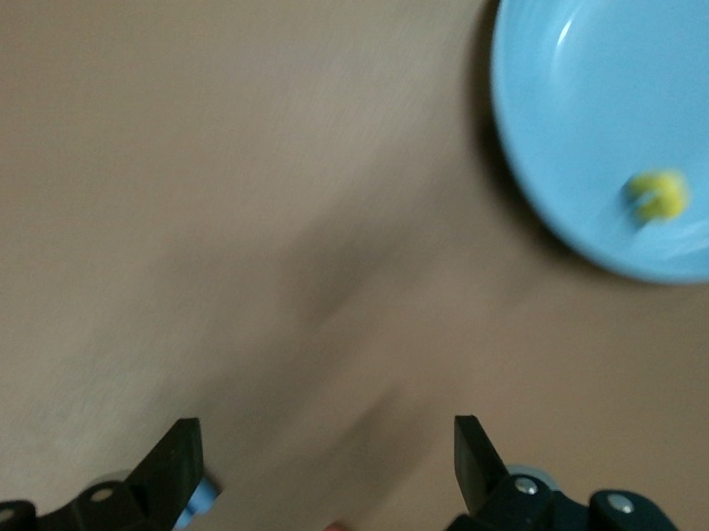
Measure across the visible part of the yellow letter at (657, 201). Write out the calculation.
True size ≈ 2.4 cm
Edge pixels: (652, 171), (661, 220)
Size in pixels = √((661 - 652)² + (220 - 171)²) = 50 px
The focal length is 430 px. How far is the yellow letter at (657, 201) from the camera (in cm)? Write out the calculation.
Distance from the camera = focal length × true size / size in pixels = 430 × 2.4 / 50 = 20.6 cm
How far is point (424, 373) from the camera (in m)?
0.227
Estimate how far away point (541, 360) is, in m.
0.231
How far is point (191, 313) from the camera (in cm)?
21.3
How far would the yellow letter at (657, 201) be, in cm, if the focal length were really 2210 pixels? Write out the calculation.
Distance from the camera = focal length × true size / size in pixels = 2210 × 2.4 / 50 = 106.1 cm
